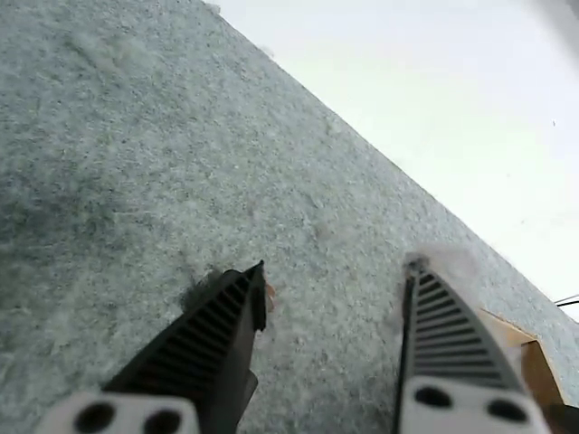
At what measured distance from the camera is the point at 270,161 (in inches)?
12.72

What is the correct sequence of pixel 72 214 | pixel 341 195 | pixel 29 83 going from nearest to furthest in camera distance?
1. pixel 72 214
2. pixel 29 83
3. pixel 341 195

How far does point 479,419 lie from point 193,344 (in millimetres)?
60

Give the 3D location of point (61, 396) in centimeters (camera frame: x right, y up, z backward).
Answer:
(-8.5, -6.6, -15.2)

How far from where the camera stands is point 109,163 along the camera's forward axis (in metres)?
0.22

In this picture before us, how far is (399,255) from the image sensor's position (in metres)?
0.39

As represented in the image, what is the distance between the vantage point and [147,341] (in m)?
0.18

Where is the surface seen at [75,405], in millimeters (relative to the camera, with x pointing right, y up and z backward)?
(-38, -33, -73)

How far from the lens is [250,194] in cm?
28.5

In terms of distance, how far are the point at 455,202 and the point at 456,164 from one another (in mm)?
63

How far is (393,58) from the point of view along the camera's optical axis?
1.345 ft

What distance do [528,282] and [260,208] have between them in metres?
0.51

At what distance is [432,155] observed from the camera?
0.48 m

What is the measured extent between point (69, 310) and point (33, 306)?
13mm

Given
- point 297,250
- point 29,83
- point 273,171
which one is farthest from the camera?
point 273,171

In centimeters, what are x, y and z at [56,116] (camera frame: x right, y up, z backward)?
(-12.1, 5.3, -21.3)

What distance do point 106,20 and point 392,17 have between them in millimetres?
251

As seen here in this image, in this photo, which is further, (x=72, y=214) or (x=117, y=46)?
(x=117, y=46)

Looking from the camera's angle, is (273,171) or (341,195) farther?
(341,195)

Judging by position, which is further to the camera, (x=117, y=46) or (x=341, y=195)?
(x=341, y=195)

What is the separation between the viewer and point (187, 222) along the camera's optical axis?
23.4 cm

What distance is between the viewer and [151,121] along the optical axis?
0.26m

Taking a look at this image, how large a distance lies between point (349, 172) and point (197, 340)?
0.33m
